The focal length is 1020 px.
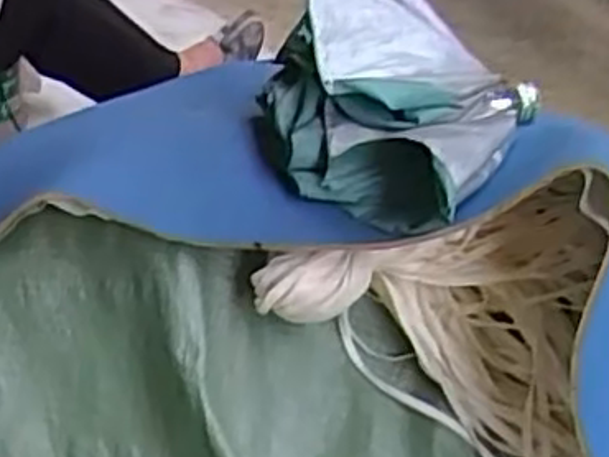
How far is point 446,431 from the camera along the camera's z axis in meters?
0.931

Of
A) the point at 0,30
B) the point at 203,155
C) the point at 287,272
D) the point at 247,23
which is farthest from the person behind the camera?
the point at 247,23

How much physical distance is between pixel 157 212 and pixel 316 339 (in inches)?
7.34

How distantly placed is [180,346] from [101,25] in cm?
64.3

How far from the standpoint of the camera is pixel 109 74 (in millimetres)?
1371

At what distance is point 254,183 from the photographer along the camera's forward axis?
0.889 meters

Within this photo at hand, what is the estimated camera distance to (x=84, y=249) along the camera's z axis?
91.2cm

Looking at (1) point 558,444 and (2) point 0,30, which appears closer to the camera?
(1) point 558,444

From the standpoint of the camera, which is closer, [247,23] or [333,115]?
[333,115]

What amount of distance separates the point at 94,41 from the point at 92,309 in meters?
0.546

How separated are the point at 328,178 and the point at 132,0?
1.300 metres

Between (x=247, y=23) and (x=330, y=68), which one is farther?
(x=247, y=23)

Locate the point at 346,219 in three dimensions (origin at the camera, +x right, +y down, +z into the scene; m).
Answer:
(0.035, -0.008, 0.850)

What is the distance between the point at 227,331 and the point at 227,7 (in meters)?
1.387

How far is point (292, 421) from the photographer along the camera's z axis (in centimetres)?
91.5

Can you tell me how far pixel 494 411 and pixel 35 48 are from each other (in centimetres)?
79.0

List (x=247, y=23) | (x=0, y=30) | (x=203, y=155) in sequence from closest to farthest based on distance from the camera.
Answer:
(x=203, y=155) < (x=0, y=30) < (x=247, y=23)

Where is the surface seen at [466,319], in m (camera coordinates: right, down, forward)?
(0.146, 0.082, 0.921)

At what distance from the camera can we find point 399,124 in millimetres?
842

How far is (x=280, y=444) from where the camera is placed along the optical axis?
90.7 centimetres

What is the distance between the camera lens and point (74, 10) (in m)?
1.325

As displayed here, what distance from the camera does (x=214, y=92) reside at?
1.065 meters

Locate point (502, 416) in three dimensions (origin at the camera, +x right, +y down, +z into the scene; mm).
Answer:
(178, 169, 919)
